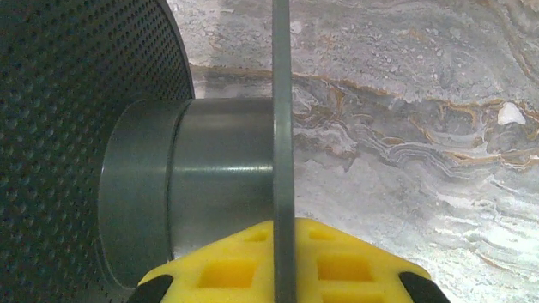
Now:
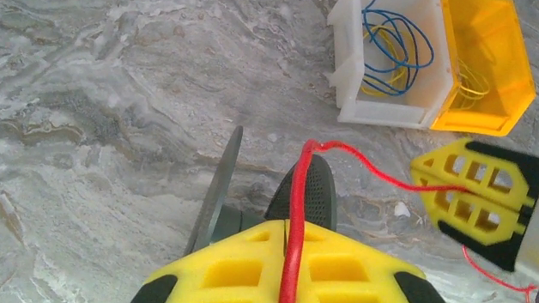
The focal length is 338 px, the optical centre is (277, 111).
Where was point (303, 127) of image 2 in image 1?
[341, 6]
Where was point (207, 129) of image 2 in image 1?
[198, 27]
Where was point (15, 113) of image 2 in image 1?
out of view
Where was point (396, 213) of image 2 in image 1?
[502, 120]
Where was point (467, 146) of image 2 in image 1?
out of view
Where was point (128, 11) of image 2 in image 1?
out of view
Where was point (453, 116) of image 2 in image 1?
out of view
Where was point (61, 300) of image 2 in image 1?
hidden
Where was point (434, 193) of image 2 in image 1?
out of view
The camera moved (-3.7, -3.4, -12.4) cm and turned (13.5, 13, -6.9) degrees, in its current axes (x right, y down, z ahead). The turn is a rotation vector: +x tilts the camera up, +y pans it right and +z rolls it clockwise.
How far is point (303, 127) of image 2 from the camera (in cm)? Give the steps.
In image 1: (341, 6)
Lens distortion: small
With the camera's turn undone = (341, 6) rotated by (-13.5, -13, 6.9) degrees = (269, 93)
Disparity in x = 269 - 303 = -34 px
Pixels from centre = 269 - 277 = -8 px
Depth = (focal length * move right - pixels from centre * move ahead) / disparity = (338 * (-3.7) - (-8) * (-12.4)) / (-34) = (-1250.6 - 99.2) / (-34) = -1349.8 / (-34) = 39.7 cm
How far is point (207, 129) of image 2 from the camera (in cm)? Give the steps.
In image 1: (198, 27)
Lens distortion: small
With the camera's turn undone = (198, 27) rotated by (-13.5, -13, 6.9) degrees = (122, 91)
Disparity in x = 122 - 207 = -85 px
Pixels from centre = 122 - 277 = -155 px
Depth = (focal length * move right - pixels from centre * move ahead) / disparity = (338 * (-3.7) - (-155) * (-12.4)) / (-85) = (-1250.6 - 1922) / (-85) = -3172.6 / (-85) = 37.3 cm
